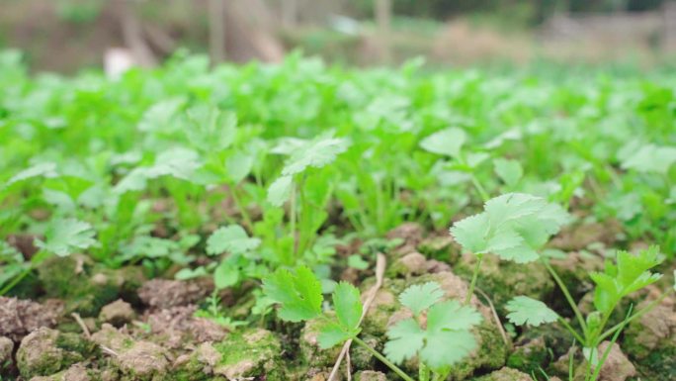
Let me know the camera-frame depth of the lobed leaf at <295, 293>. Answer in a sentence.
Along the camera's viewing axis, the lobed leaf at <295, 293> is 30.3 centimeters out.
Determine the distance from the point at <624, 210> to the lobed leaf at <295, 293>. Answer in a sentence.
A straight line from the point at <624, 210> to the lobed leaf at <295, 293> would be 17.4 centimeters long.
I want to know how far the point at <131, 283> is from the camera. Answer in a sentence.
The point at <131, 283> has a depth from the camera of 38.4 centimeters.
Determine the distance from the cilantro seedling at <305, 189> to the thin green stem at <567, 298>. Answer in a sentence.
Going straight from the cilantro seedling at <305, 189> to the thin green stem at <567, 298> covers 11.4 centimeters.
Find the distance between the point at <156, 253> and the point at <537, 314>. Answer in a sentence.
The vector from the point at <156, 253> to the point at <537, 314> has a length of 16.9 centimeters.
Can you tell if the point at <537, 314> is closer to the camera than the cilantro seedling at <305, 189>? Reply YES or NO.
YES
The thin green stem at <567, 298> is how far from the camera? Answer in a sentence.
The thin green stem at <567, 298> has a depth from the camera of 34.5 centimeters.
